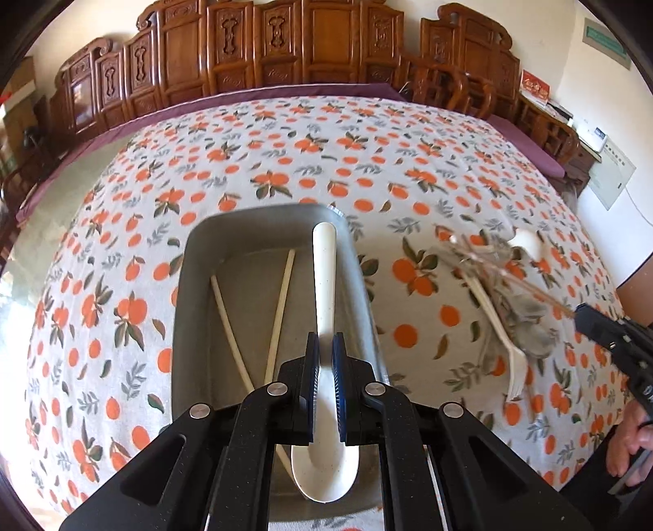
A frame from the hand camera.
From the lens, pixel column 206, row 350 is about 17.3 centimetres away.
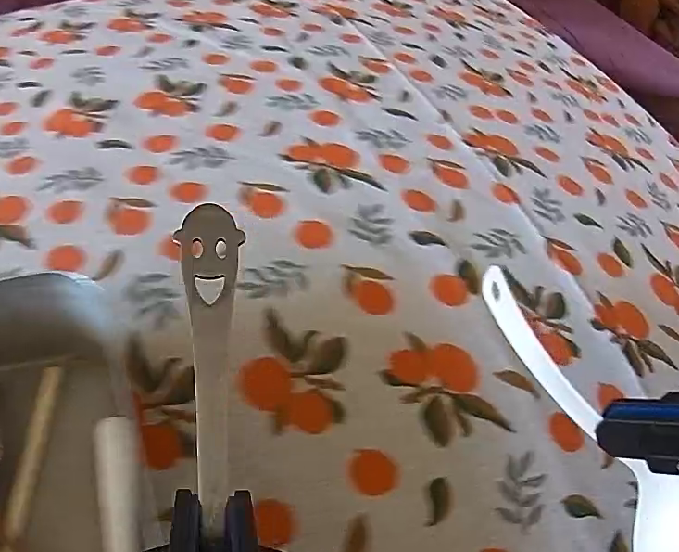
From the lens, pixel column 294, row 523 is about 20.3 centimetres away.
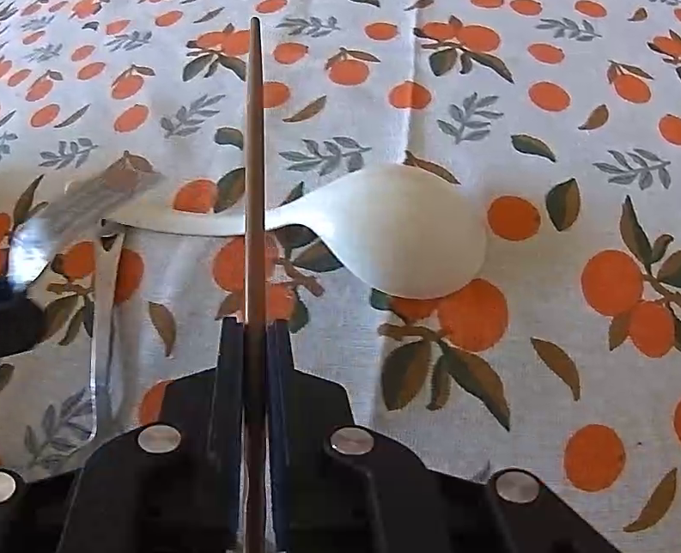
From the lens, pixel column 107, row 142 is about 25.0 centimetres away.
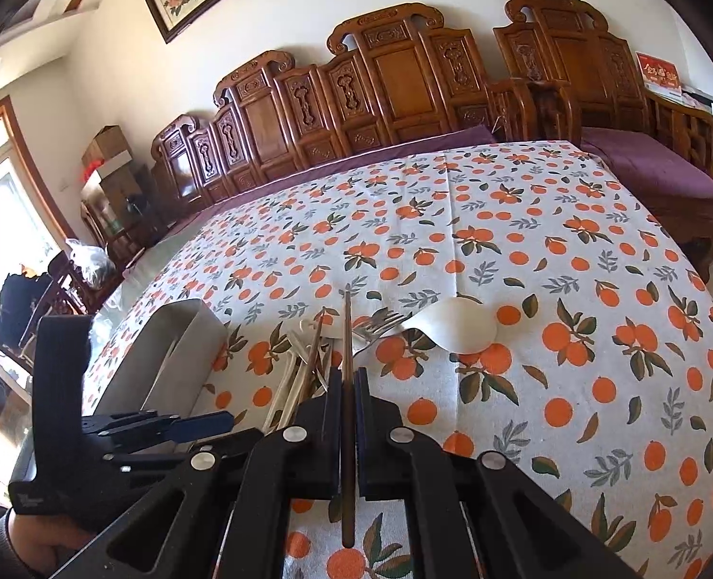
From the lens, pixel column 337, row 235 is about 42.1 centimetres away.
